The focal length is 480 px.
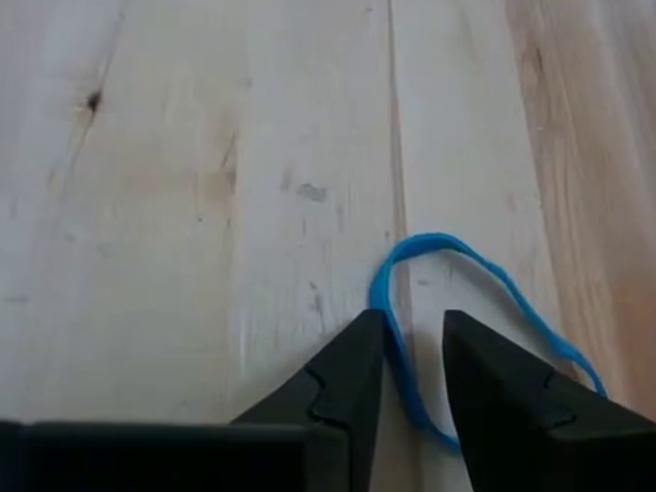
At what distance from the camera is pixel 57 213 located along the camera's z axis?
10.6 cm

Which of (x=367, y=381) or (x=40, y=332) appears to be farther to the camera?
(x=40, y=332)

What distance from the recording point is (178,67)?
0.407ft

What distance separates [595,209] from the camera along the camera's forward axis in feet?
0.461

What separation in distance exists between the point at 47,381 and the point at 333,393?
0.061 metres

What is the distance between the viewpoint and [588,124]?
0.152 meters

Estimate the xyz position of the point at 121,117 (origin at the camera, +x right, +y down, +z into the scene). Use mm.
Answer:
(-48, -30, 116)

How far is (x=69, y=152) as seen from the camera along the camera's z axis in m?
0.111

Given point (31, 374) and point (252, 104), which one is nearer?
point (31, 374)

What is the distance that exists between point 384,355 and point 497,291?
37 mm

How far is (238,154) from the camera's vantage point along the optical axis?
0.393 feet

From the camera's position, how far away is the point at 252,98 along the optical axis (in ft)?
0.414

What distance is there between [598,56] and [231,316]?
158mm

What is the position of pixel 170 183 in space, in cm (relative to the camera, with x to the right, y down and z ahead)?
(-3.6, -1.5, 11.3)

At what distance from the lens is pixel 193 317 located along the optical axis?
104mm

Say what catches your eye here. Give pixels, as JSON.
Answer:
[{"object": "blue rubber-band ring", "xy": [513, 294]}]

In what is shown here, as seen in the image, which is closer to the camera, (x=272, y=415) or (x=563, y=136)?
(x=272, y=415)

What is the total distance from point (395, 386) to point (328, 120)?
71mm
